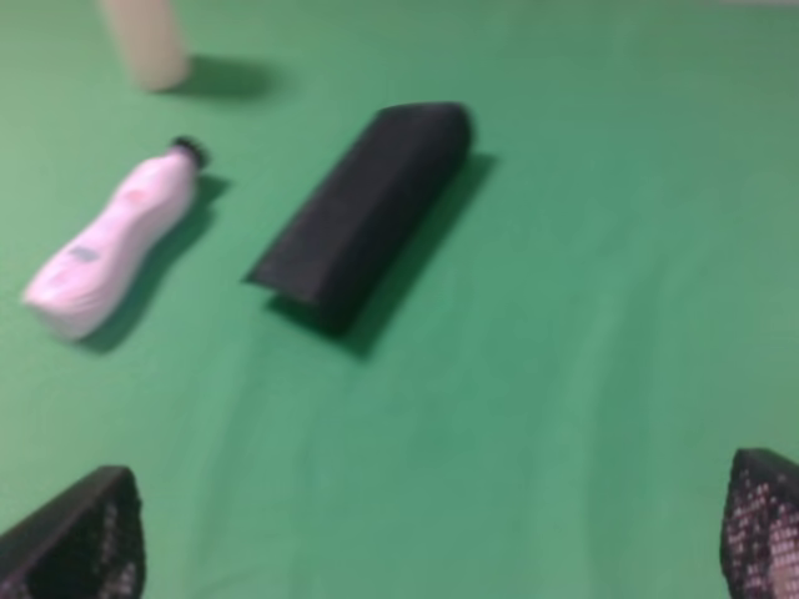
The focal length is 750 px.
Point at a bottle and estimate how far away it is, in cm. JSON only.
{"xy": [79, 287], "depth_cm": 42.6}
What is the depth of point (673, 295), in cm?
44.0
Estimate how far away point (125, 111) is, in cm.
57.3
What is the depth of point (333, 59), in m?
0.602
